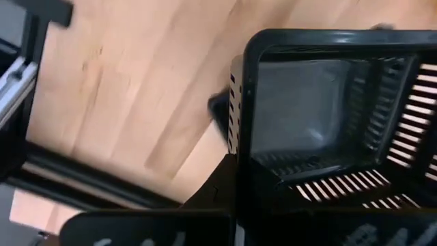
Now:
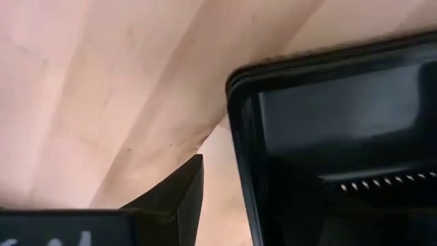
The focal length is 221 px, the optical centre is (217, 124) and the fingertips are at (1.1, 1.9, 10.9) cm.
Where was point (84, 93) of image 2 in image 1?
[148, 97]
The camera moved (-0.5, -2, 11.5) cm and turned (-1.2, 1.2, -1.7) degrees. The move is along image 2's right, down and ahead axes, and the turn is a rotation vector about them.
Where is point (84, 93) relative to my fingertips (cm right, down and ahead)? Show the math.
Same point in image 1: (148, 97)
Lens distortion: small
Corrected for the turn = (148, 97) rotated by (1.2, -1.2, 1.7) degrees = (144, 90)
Parallax in x = 144 − 84 = 60 px
Pixels from centre = 144 − 217 = -73 px
Depth = (focal length × move right − pixels from centre × move ahead) ÷ parallax = (221 × (-0.5) − (-73) × 11.5) ÷ 60 = (-110.5 − (-839.5)) ÷ 60 = 729 ÷ 60 = 12.2 cm
Right of the camera = (x − centre x) × depth ÷ focal length = (84 − 217) × 12.2 ÷ 221 = -7.3 cm
Down from the camera = (y − centre y) × depth ÷ focal length = (93 − 124) × 12.2 ÷ 221 = -1.7 cm
From the fingertips = (right, down, depth) − fingertips = (-7.3, -1.7, 12.2) − (1.1, 1.9, 10.9) = (-8.4, -3.6, 1.3) cm
Between the fingers? no
